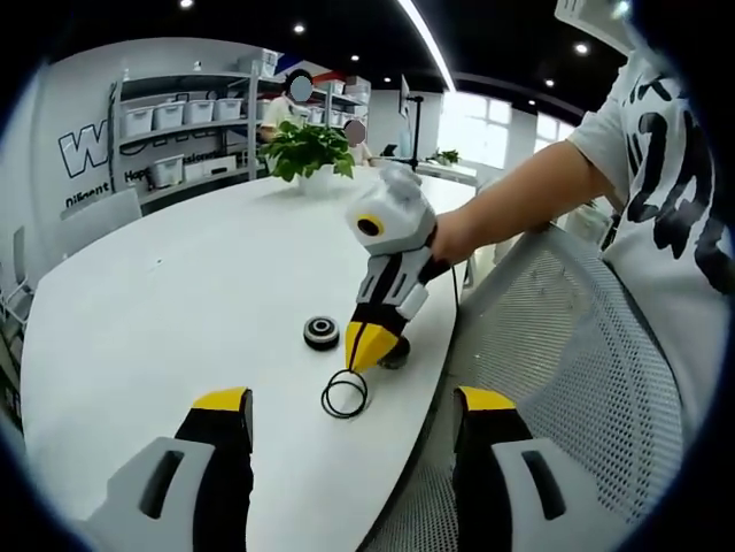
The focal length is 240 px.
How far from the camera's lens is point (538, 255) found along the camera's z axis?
0.25 m

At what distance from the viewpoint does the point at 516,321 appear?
24.2 centimetres

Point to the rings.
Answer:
(346, 393)

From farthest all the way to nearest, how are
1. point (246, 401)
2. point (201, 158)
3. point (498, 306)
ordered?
point (201, 158) → point (498, 306) → point (246, 401)

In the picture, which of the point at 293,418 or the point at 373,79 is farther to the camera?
the point at 373,79

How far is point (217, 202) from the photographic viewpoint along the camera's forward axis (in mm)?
823

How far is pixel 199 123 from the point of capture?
143.8cm

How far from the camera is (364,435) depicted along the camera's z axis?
0.19 metres

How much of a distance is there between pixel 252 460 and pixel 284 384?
9.1 centimetres

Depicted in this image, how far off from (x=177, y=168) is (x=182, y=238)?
189.0 centimetres

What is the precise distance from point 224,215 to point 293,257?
1.385 feet

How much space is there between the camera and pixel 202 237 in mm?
535

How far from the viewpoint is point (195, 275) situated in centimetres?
38.5

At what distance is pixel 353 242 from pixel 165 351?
1.397ft

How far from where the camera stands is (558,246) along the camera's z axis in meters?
0.22

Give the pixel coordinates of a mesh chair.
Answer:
(550, 345)

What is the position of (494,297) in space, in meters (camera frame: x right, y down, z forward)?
(0.192, 0.024, 0.319)

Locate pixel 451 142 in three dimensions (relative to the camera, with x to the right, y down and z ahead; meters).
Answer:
(1.969, -3.076, 4.519)

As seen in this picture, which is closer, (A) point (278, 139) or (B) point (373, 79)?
(A) point (278, 139)
